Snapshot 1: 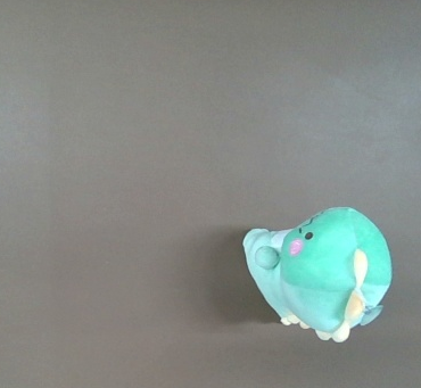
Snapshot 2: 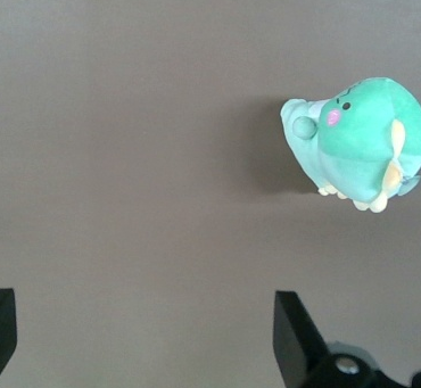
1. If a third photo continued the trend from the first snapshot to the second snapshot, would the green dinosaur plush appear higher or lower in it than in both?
Higher
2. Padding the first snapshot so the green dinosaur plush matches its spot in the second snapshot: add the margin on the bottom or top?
Bottom
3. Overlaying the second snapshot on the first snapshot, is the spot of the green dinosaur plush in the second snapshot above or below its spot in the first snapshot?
Above
